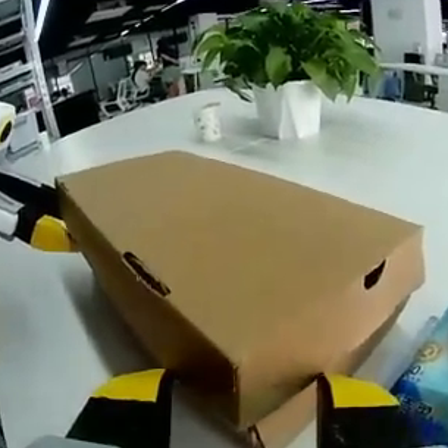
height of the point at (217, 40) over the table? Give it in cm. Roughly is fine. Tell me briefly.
It's 23cm up.
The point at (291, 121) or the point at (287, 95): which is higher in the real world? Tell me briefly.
It's the point at (287, 95).
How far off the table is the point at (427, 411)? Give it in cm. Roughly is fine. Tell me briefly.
Its height is 4cm.
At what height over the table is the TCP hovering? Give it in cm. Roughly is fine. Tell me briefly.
The drop is 8cm.
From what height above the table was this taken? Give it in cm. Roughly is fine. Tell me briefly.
It's 20cm up.
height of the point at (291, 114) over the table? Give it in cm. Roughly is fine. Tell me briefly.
Its height is 6cm.
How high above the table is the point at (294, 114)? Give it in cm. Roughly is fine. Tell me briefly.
It's 6cm up.
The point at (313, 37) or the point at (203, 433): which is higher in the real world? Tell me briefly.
The point at (313, 37) is higher.
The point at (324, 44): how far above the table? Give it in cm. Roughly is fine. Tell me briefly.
It's 20cm up.
